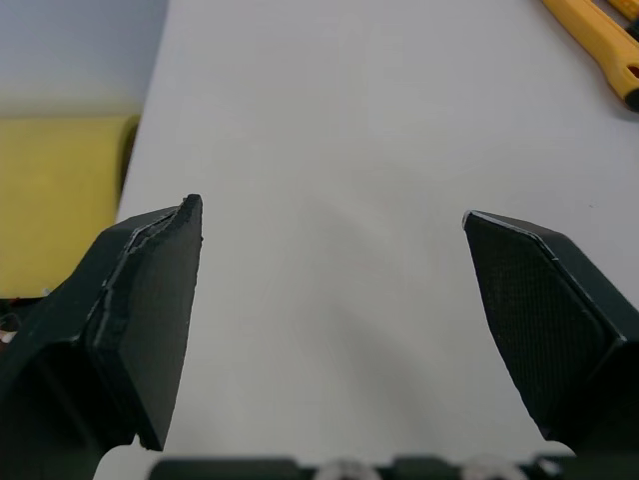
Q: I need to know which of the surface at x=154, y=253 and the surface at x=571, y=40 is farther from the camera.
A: the surface at x=571, y=40
